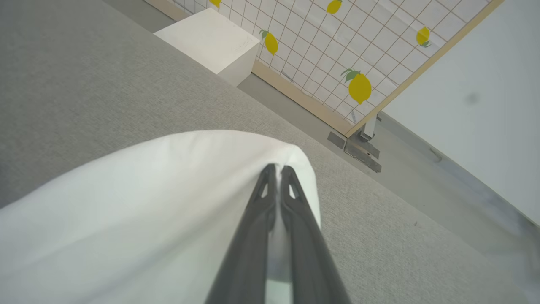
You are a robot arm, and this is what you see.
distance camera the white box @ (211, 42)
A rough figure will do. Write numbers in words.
six hundred thirty-six millimetres
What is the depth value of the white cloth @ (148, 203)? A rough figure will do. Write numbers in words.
one hundred forty-six millimetres
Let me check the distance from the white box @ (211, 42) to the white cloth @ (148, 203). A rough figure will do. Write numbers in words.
six hundred twenty-one millimetres
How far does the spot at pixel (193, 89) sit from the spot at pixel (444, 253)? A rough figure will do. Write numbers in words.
three hundred ninety-five millimetres
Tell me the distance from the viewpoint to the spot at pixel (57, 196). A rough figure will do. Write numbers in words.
one hundred thirty millimetres
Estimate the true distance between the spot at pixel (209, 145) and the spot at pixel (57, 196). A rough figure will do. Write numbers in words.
one hundred two millimetres
